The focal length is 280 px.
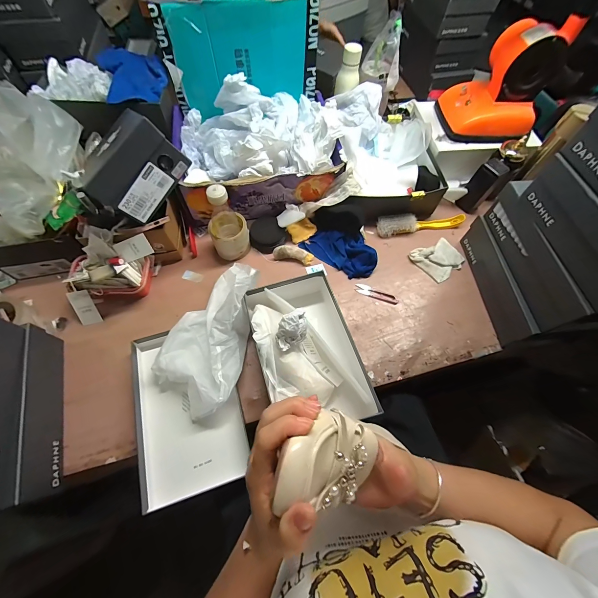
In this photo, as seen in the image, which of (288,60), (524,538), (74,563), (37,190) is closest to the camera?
(524,538)

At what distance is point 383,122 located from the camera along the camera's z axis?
81.1cm

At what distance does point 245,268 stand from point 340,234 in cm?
25.0

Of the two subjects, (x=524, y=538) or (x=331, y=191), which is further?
(x=331, y=191)

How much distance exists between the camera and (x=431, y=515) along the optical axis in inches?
11.50

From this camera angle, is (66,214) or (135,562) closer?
(66,214)

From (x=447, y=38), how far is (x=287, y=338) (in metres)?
1.029

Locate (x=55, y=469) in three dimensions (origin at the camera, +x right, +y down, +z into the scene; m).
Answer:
(-0.422, 0.294, 0.484)

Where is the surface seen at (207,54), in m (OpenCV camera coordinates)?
(-0.212, -0.568, 0.648)

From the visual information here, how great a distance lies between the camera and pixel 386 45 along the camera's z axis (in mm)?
714

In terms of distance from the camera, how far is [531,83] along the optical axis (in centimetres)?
65.9

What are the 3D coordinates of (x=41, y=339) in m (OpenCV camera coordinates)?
(-0.503, 0.080, 0.546)

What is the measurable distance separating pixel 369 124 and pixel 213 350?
0.731 metres

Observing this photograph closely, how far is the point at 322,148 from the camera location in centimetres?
64.2

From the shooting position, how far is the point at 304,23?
2.046ft

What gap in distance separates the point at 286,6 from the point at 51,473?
1001mm

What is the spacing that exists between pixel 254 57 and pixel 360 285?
1.942 ft

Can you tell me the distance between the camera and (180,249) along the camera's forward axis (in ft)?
2.316

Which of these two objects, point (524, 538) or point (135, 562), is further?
point (135, 562)

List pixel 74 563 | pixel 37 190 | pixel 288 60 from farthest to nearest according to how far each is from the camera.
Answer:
pixel 74 563 → pixel 288 60 → pixel 37 190

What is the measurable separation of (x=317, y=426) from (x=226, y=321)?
334 millimetres

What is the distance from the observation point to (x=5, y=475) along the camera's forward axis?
0.415 meters

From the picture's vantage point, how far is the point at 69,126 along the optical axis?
63.6 cm
